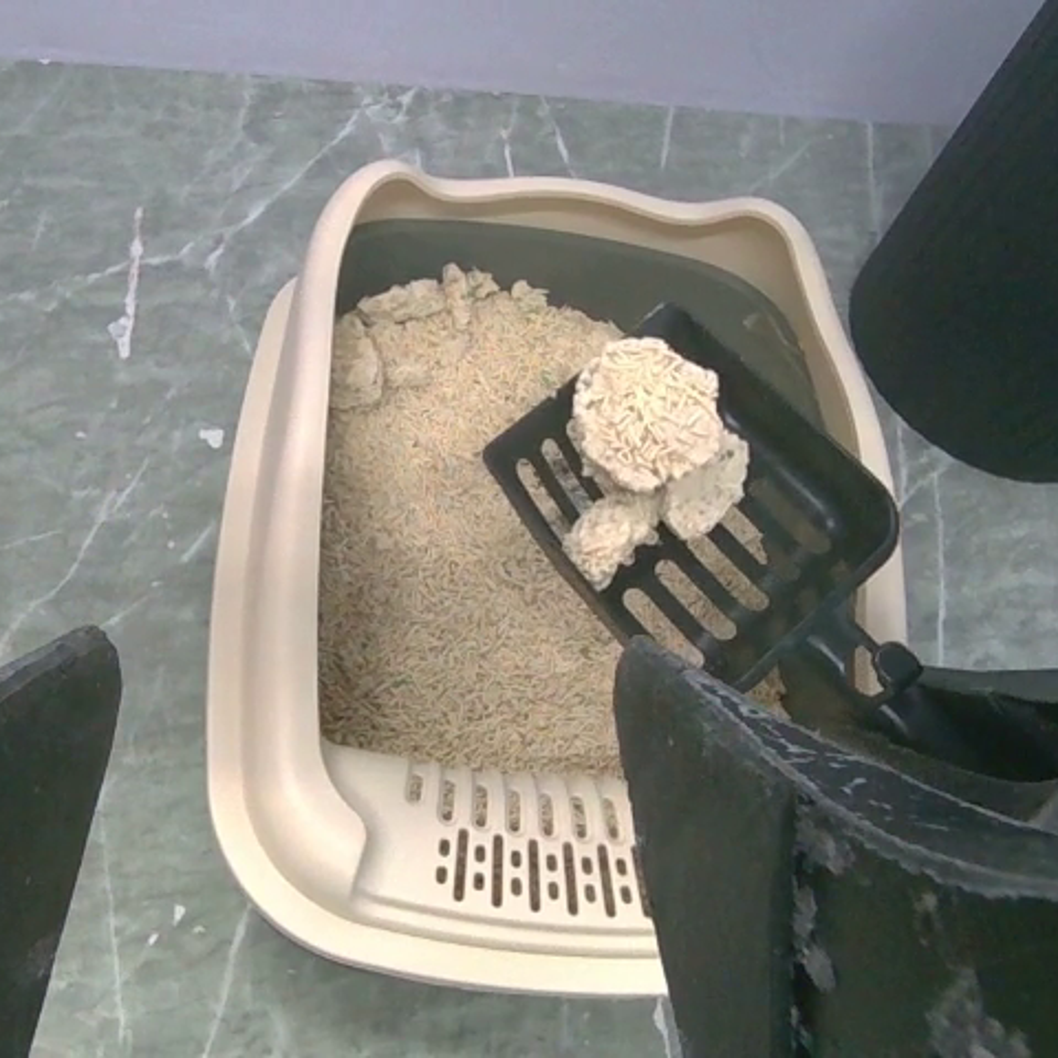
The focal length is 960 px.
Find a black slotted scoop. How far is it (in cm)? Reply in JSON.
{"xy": [739, 596], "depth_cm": 32.5}
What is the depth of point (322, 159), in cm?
57.3
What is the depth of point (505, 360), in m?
0.494
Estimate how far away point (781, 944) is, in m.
0.084
